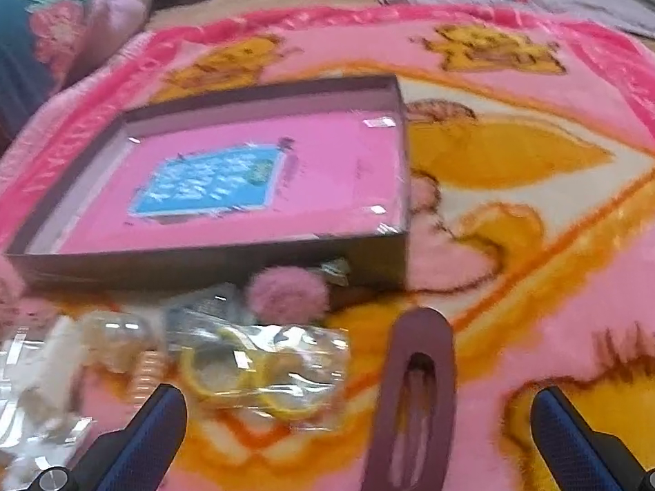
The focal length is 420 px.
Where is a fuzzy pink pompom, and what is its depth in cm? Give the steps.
Location: (287, 296)
Endpoints: (244, 296), (329, 296)
Size in pixels = 329 - 244 = 85 px
Physical size ≈ 4.4 cm
Depth = focal length × physical size / size in pixels = 420 × 4.4 / 85 = 21.7 cm
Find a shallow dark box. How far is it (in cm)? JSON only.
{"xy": [225, 262], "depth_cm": 22.6}
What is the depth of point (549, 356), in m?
0.198
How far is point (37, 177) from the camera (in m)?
0.399
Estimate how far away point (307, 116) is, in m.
0.388
